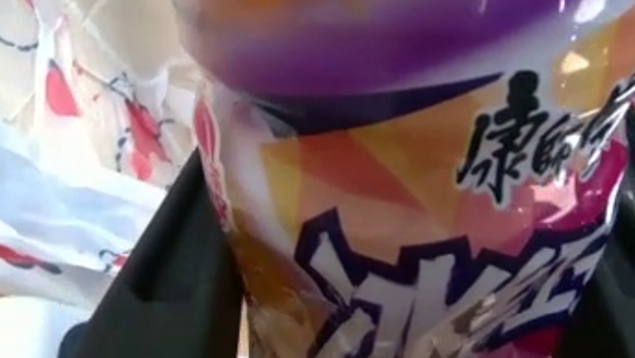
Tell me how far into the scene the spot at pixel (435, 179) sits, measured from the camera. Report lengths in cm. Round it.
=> approx. 7 cm
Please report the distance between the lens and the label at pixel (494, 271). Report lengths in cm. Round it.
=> approx. 7 cm
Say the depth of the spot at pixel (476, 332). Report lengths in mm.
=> approx. 80 mm
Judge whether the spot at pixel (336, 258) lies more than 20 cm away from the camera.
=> nope
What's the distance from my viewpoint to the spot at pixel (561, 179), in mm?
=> approx. 70 mm
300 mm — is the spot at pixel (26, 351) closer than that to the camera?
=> yep
